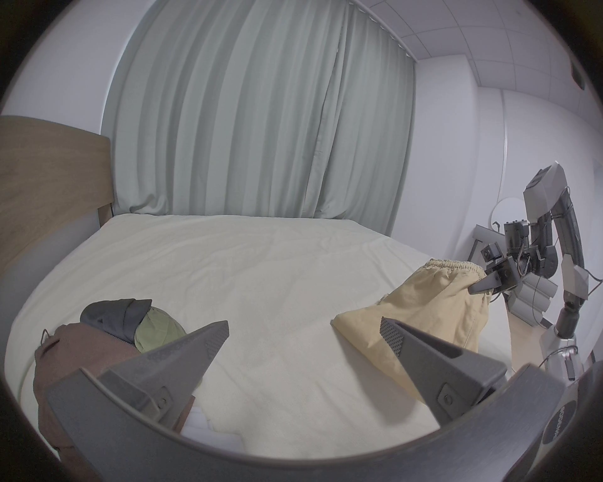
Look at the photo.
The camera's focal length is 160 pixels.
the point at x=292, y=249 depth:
683 mm.
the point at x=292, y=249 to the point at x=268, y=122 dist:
912 mm.
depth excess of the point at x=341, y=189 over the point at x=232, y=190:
407 mm.
